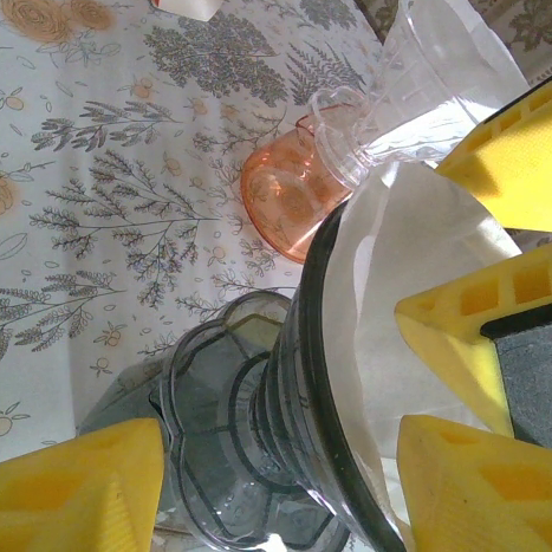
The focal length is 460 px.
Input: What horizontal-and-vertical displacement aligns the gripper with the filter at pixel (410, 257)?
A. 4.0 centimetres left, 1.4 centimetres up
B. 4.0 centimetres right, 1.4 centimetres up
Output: B
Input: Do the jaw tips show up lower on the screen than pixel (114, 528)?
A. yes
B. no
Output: B
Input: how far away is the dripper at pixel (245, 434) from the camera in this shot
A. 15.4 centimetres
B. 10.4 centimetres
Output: A
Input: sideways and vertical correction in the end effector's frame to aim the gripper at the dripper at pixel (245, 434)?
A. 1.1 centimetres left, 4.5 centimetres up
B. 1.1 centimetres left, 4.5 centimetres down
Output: B
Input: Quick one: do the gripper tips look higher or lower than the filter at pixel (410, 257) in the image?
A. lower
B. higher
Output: A
